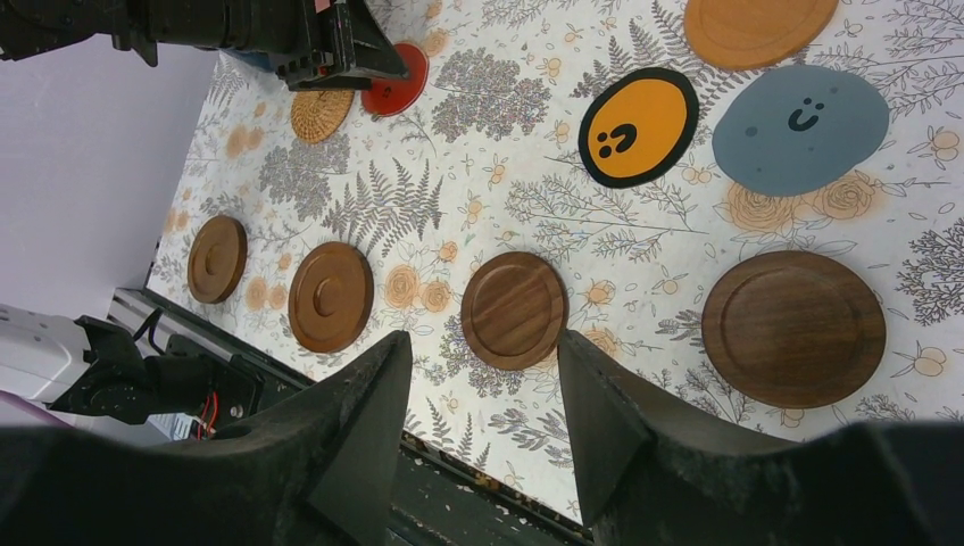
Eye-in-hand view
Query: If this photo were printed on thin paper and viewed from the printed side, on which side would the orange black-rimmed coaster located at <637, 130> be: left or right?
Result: right
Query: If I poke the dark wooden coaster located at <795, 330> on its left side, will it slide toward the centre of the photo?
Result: no
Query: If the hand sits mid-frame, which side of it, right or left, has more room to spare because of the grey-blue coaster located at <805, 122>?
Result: left
